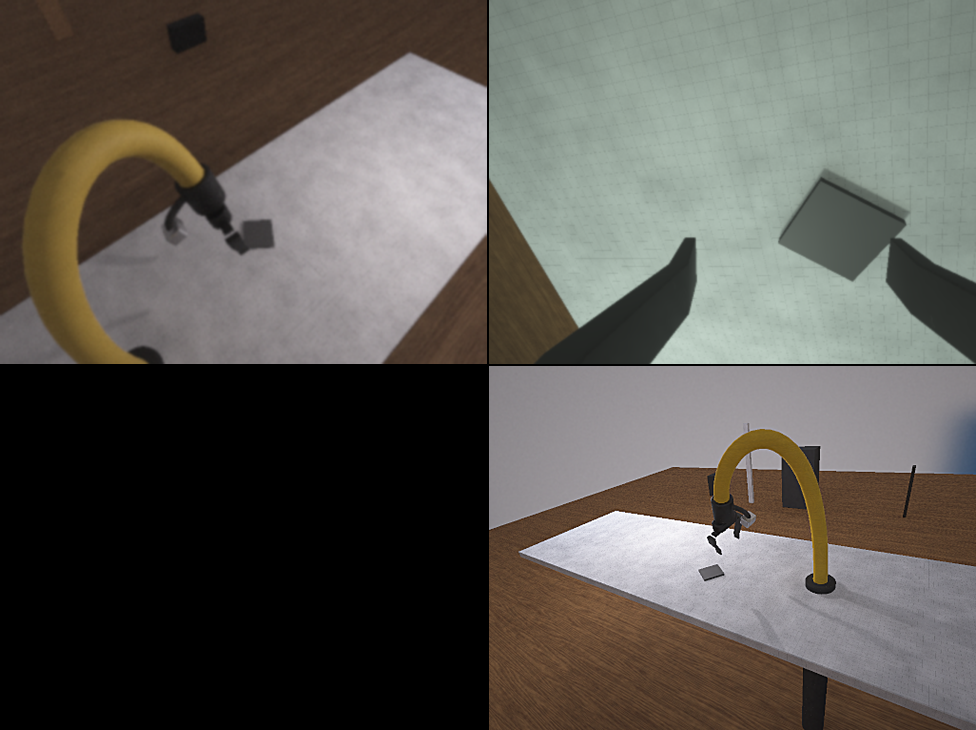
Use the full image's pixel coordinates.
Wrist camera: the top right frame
Measure the sideways offset of the tile from the jaws. I need it in cm. Tell me briefly.
5.9cm right or so.
In this picture, how far from the camera is the tile (cm)? Tell me briefly.
24.9cm from the camera.
